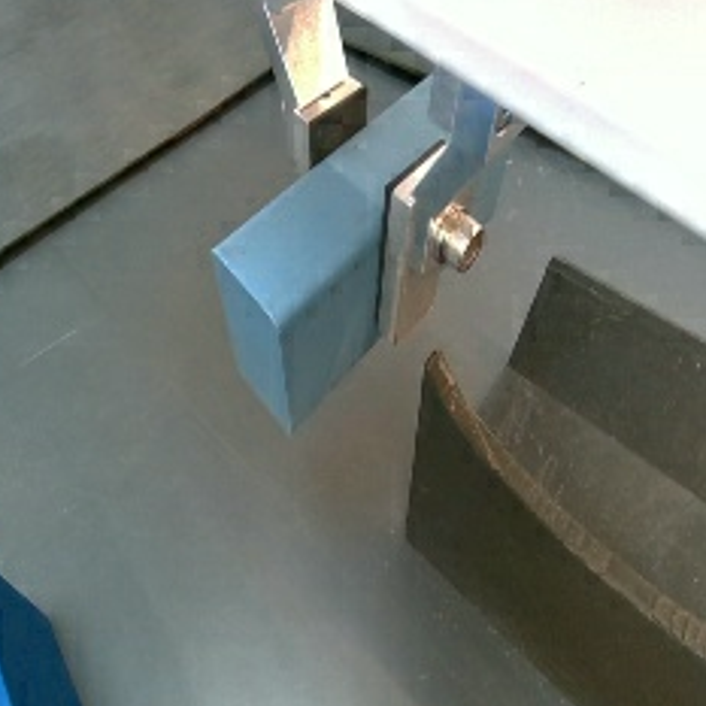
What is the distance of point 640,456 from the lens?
188mm

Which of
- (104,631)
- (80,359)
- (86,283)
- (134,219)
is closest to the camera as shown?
(104,631)

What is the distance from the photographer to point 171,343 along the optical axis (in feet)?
0.765

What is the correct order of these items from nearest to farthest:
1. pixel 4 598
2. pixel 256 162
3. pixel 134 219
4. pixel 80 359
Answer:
1. pixel 4 598
2. pixel 80 359
3. pixel 134 219
4. pixel 256 162

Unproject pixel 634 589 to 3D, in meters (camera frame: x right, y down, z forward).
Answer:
(0.067, 0.042, 0.113)

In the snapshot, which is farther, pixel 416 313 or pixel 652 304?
pixel 652 304

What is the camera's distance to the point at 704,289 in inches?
9.69

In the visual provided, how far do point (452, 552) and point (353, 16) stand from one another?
34.4 centimetres

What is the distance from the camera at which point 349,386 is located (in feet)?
0.716

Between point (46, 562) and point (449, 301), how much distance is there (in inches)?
7.83

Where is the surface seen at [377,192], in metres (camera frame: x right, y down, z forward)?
(0.007, -0.033, 0.133)

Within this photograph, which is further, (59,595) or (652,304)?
(652,304)

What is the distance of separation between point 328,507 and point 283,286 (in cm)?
9.3

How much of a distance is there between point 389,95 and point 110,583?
0.991ft

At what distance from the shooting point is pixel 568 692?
15.1cm

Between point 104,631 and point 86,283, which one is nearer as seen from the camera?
point 104,631

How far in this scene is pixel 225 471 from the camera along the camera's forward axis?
196mm

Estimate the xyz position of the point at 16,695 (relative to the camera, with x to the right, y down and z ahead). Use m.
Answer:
(-0.084, 0.064, 0.112)

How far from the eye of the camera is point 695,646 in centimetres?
10.6

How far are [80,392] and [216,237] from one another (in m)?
0.099

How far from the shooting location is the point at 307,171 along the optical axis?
5.64 inches

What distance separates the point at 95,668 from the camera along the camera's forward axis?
15.7cm

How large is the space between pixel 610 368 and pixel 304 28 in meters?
0.150
